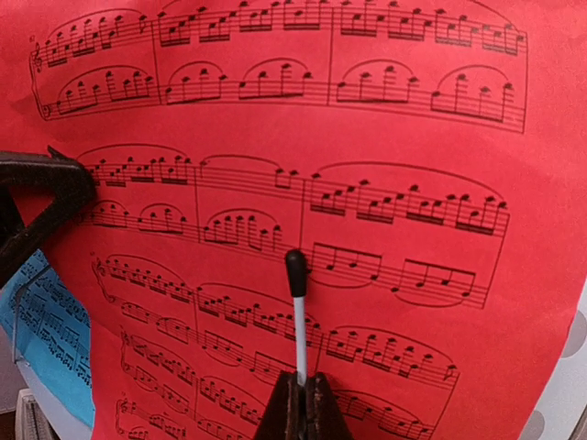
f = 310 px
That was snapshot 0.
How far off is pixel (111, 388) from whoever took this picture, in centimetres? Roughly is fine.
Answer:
15
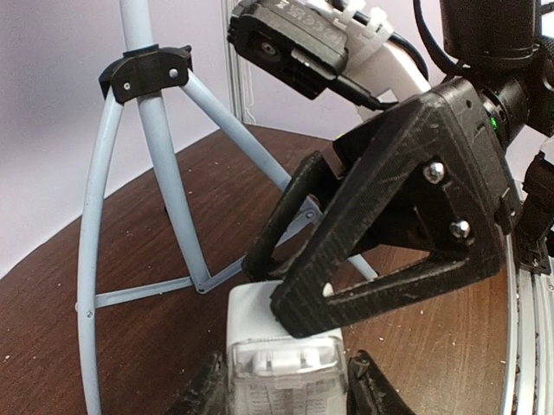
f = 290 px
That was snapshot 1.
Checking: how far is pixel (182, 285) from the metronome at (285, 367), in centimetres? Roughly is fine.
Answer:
23
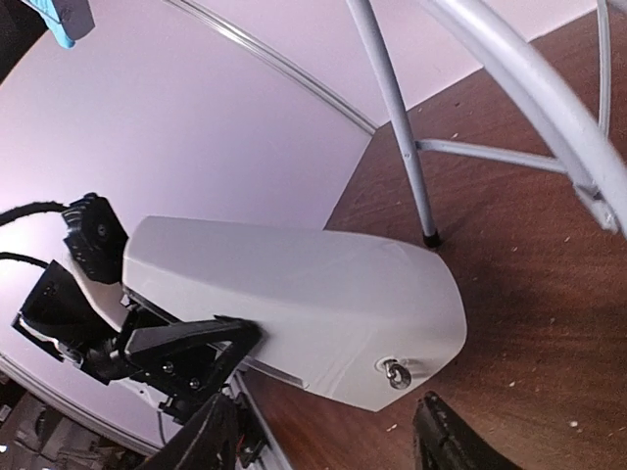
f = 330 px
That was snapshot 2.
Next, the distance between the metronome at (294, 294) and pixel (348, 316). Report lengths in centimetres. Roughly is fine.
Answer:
3
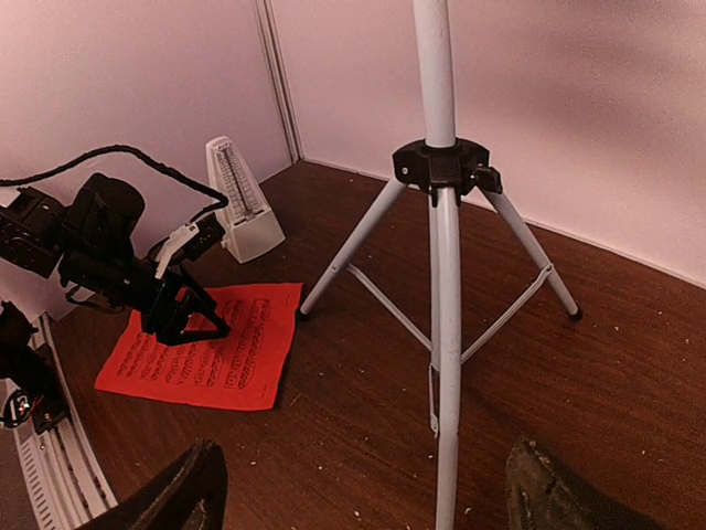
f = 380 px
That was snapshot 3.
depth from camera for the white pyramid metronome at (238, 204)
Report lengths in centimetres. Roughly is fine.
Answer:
58
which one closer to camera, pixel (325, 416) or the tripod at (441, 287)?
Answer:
tripod at (441, 287)
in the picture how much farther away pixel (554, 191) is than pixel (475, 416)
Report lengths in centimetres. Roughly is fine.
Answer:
20
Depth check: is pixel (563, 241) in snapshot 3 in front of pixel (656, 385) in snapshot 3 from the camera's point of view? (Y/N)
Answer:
N.
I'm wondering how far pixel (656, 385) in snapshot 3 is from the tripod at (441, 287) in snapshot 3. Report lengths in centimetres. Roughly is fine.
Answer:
35
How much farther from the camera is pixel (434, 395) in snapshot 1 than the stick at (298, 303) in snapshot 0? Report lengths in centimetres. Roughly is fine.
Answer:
14
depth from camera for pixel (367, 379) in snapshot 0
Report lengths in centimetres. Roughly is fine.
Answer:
9
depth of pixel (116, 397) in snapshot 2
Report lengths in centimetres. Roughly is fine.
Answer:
61
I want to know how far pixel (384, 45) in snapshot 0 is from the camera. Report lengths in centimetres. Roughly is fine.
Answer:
6
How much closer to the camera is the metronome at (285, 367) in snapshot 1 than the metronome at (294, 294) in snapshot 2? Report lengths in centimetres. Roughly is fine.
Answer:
9
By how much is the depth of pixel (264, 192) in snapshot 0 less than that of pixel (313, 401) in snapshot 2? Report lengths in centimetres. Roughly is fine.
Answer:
32
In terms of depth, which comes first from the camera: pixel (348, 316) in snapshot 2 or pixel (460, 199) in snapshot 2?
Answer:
pixel (348, 316) in snapshot 2
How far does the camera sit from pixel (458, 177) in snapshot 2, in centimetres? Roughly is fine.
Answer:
41
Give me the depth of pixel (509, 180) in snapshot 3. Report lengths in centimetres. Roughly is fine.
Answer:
60
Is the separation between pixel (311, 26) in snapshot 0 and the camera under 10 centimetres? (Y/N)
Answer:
Y.
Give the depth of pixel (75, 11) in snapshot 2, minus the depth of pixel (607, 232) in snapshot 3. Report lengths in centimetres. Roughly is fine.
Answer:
-32
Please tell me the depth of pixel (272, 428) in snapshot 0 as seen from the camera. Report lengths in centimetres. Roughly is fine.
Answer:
6
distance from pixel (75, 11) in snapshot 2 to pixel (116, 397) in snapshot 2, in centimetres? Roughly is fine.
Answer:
76
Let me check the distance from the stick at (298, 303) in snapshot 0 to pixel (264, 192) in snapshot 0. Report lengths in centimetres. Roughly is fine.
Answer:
3
